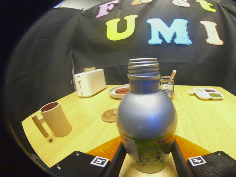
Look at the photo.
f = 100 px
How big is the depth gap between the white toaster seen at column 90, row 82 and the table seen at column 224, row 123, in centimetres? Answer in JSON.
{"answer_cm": 47.9}
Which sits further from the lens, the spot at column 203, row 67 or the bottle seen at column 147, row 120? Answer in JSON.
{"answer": "spot at column 203, row 67"}
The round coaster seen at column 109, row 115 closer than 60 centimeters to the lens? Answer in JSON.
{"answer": true}
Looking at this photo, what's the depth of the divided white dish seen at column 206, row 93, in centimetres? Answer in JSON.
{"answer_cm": 33.2}
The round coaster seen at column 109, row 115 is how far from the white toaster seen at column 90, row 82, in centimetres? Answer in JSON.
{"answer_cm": 35.1}
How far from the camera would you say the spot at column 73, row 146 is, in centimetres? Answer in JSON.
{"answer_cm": 20.0}
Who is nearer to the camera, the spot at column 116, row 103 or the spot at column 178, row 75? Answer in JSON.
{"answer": "spot at column 116, row 103"}
